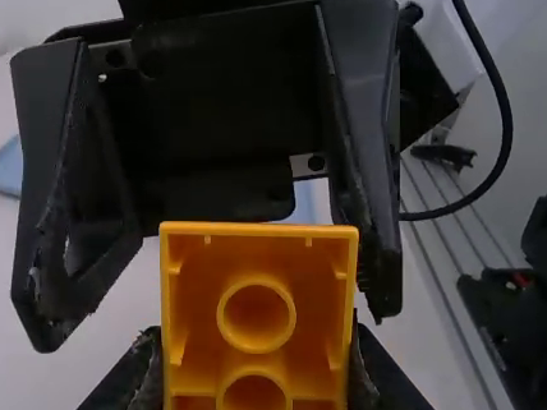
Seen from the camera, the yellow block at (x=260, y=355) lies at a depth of eighty-seven millimetres.
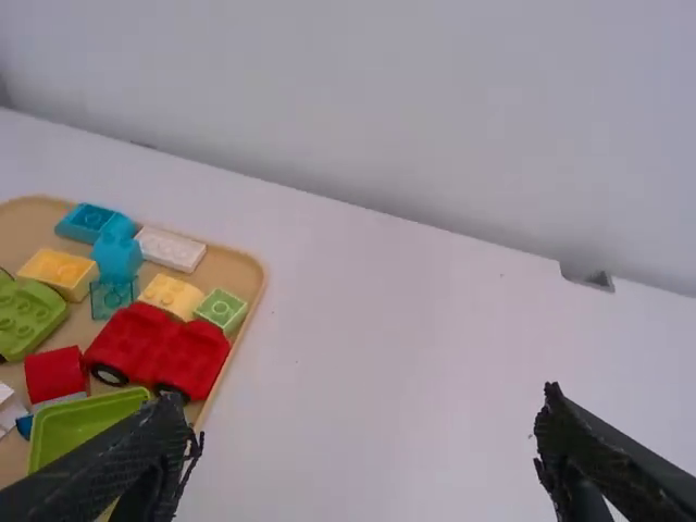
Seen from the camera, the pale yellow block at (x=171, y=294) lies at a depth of three hundred fifty-nine millimetres.
